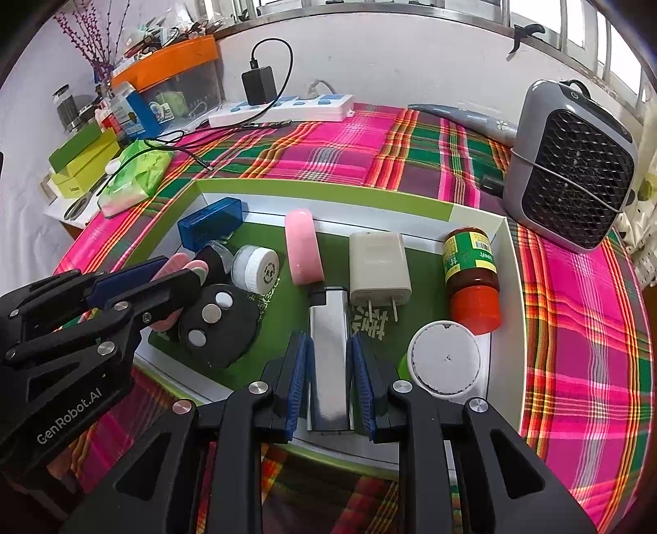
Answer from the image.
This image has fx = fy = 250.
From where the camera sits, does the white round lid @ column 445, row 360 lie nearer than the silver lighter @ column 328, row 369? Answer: Yes.
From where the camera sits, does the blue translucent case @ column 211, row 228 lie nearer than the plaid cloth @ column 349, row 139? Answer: Yes.
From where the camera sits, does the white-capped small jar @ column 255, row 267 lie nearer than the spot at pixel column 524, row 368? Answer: No.
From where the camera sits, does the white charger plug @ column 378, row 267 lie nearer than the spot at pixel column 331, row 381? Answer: No.
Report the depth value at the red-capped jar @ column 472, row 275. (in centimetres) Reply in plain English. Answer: Looking through the camera, the red-capped jar @ column 472, row 275 is about 11.2 cm away.
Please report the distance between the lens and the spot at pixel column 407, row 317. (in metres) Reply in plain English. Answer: The spot at pixel column 407, row 317 appears at a camera distance of 0.134 m.
